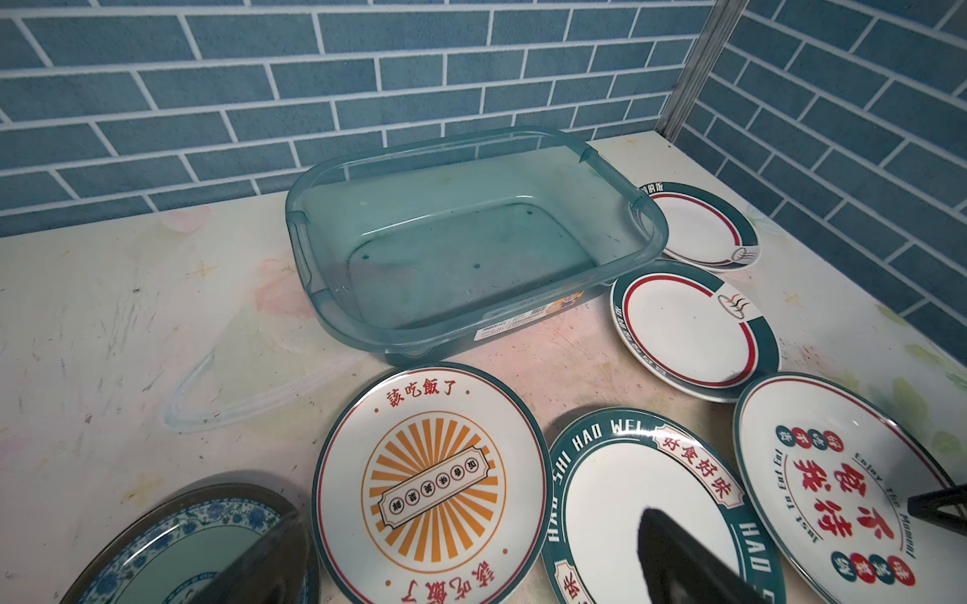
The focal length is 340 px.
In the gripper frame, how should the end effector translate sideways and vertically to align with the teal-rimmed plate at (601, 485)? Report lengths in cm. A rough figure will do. Right 11 centimeters; down 16 centimeters
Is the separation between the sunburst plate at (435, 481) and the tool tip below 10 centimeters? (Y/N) N
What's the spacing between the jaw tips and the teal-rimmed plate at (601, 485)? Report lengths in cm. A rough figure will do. 23 centimeters
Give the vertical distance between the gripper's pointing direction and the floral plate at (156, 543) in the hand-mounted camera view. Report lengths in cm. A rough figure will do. Down 14 centimeters
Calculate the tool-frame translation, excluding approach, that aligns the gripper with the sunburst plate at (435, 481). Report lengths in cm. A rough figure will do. Left 3 centimeters; down 14 centimeters
